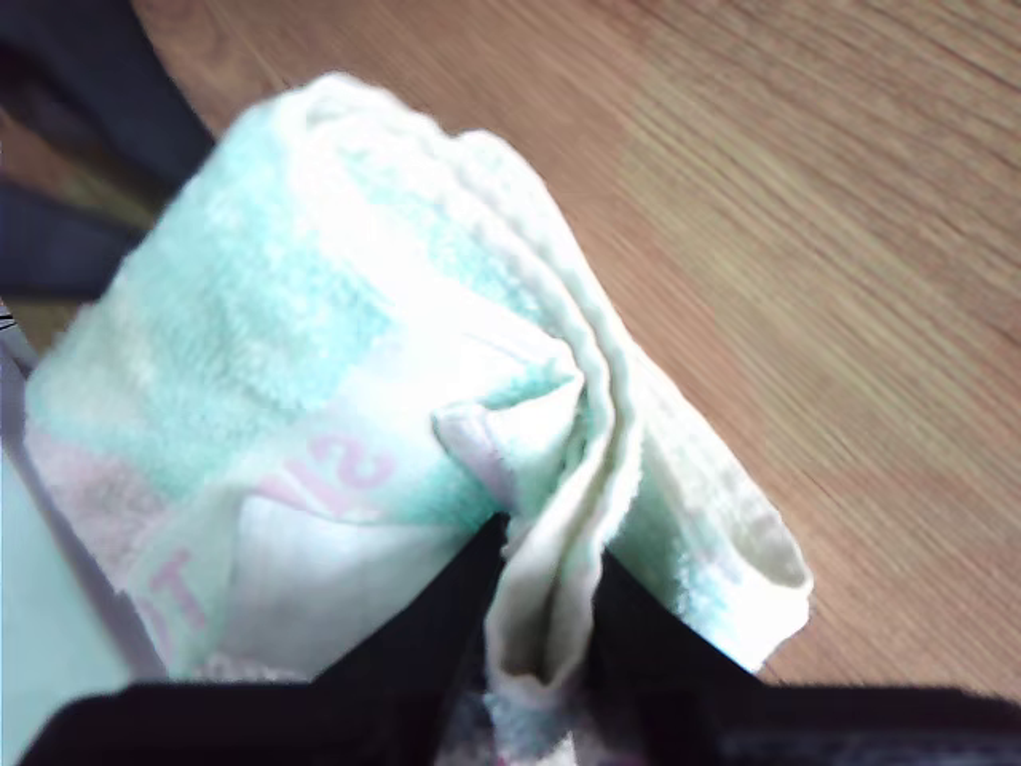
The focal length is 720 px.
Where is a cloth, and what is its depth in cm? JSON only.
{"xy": [362, 339], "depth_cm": 11.7}
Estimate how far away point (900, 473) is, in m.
0.117
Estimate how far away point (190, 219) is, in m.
0.113
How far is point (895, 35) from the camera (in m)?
0.119
